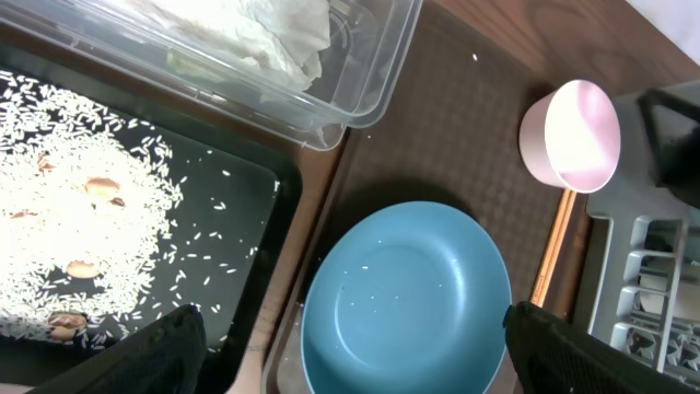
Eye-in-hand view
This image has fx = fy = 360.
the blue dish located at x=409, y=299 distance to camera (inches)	13.3
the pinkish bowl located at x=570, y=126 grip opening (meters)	0.114
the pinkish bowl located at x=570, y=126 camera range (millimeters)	410
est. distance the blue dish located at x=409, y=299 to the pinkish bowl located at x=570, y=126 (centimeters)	27.8
